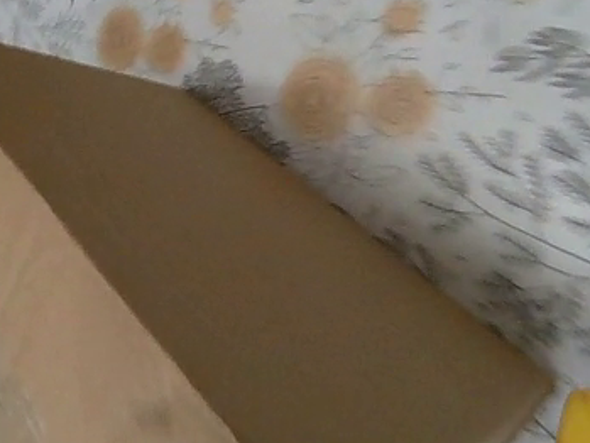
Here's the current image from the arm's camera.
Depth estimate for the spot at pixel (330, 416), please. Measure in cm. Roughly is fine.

16

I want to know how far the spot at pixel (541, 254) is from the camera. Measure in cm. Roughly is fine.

26

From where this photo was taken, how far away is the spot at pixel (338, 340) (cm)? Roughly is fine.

19

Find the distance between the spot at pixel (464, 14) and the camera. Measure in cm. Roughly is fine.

27

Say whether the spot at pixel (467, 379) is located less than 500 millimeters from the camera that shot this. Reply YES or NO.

YES.

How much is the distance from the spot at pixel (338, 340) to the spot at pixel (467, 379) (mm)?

52

